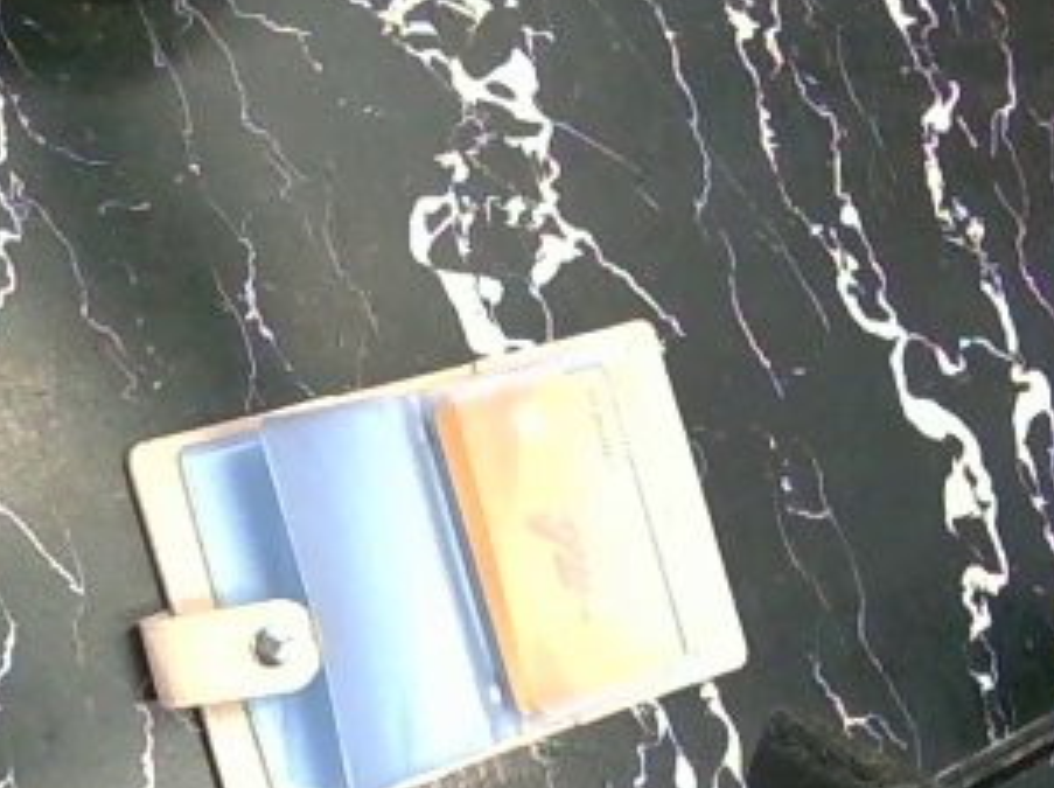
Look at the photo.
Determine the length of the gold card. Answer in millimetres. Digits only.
88
